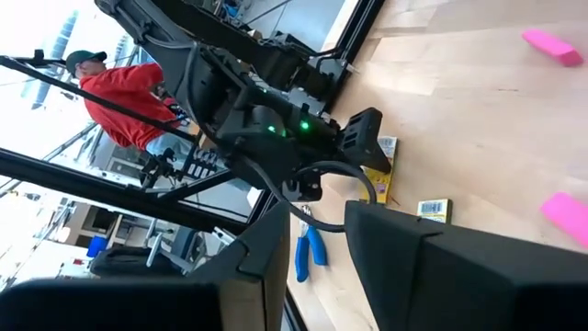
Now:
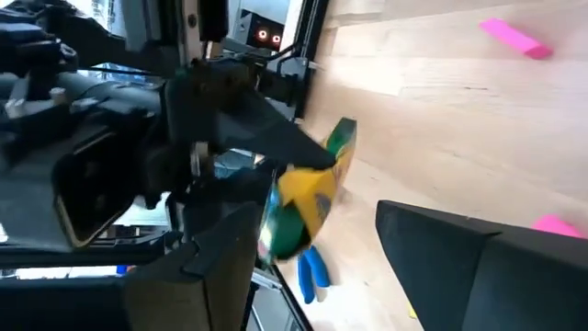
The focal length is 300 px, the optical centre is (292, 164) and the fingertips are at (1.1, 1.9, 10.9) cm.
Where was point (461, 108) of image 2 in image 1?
[490, 106]
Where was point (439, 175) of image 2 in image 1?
[460, 162]
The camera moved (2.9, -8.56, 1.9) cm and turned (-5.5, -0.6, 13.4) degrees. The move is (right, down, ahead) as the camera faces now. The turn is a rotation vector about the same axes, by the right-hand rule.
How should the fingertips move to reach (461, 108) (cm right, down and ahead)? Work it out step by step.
Same point in image 1: (490, 106)
Lens distortion: small
Without the rotation = (490, 106) rotated by (5.5, 0.6, -13.4) degrees = (478, 28)
Disparity in y = 28 - 108 = -80 px
Pixels from centre = 28 - 164 = -136 px
Depth = (focal length * move down - pixels from centre * move ahead) / disparity = (300 * (-8.56) - (-136) * 1.9) / (-80) = (-2568 - (-258.4)) / (-80) = -2309.6 / (-80) = 28.9 cm
Right of the camera = (x - centre x) * depth / focal length = (461 - 292) * 28.9 / 300 = 16.3 cm
Down from the camera = (y - centre y) * depth / focal length = (108 - 164) * 28.9 / 300 = -5.4 cm
Offset = (right, down, depth) - fingertips = (16.3, -5.4, 28.9) - (1.1, 1.9, 10.9) = (15.2, -7.3, 18.0) cm
Between the fingers? no
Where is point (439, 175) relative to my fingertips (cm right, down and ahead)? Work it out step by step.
Same point in image 1: (460, 162)
Lens distortion: small
Without the rotation = (460, 162) rotated by (5.5, 0.6, -13.4) degrees = (458, 93)
Disparity in y = 93 - 175 = -82 px
Pixels from centre = 93 - 164 = -71 px
Depth = (focal length * move down - pixels from centre * move ahead) / disparity = (300 * (-8.56) - (-71) * 1.9) / (-82) = (-2568 - (-134.9)) / (-82) = -2433.1 / (-82) = 29.7 cm
Right of the camera = (x - centre x) * depth / focal length = (439 - 292) * 29.7 / 300 = 14.6 cm
Down from the camera = (y - centre y) * depth / focal length = (175 - 164) * 29.7 / 300 = 1.1 cm
Offset = (right, down, depth) - fingertips = (14.6, 1.1, 29.7) - (1.1, 1.9, 10.9) = (13.5, -0.8, 18.8) cm
Between the fingers? no
